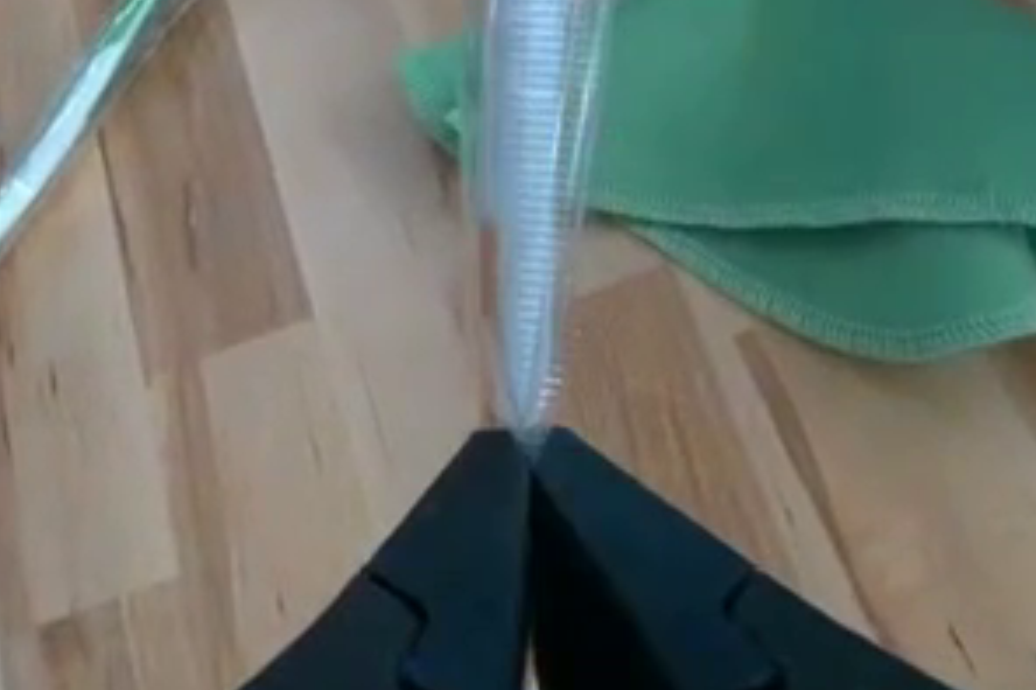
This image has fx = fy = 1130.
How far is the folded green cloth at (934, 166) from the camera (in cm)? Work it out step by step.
Actual span ≈ 8.6 cm
Opposite edges: (827, 343), (1027, 14)
Apparent span = √((1027 - 827)² + (343 - 14)²) = 385 px
Depth = focal length × actual span / apparent span = 1130 × 8.6 / 385 = 25.2 cm
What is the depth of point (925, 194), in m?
0.230
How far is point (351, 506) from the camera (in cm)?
25.0
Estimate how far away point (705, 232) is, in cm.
25.8
